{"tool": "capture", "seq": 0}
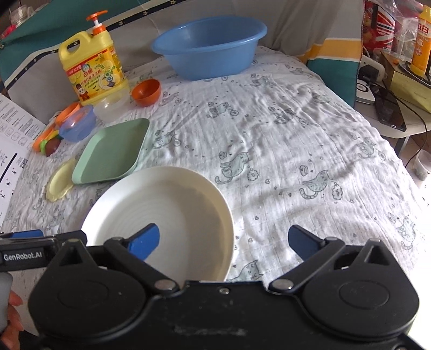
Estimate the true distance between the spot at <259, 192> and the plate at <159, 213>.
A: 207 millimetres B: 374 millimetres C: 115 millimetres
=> C
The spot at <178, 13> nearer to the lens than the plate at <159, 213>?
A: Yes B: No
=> B
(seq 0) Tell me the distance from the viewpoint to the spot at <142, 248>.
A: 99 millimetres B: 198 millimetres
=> A
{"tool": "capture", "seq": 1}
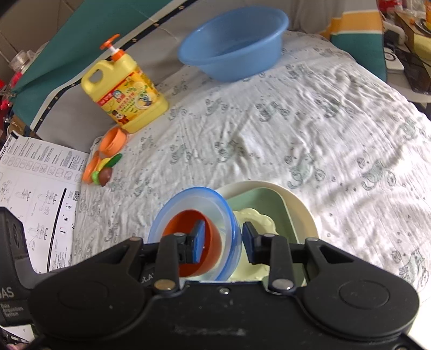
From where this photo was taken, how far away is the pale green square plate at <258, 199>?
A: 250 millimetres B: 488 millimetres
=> A
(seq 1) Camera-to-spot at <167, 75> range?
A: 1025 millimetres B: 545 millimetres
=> B
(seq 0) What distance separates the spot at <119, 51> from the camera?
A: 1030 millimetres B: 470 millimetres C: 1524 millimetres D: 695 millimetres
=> B
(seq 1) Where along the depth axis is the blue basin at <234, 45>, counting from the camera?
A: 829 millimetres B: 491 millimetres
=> B
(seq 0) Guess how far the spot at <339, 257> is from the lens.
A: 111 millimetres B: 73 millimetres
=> B
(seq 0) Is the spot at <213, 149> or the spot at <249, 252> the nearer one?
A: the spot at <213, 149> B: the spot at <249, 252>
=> B
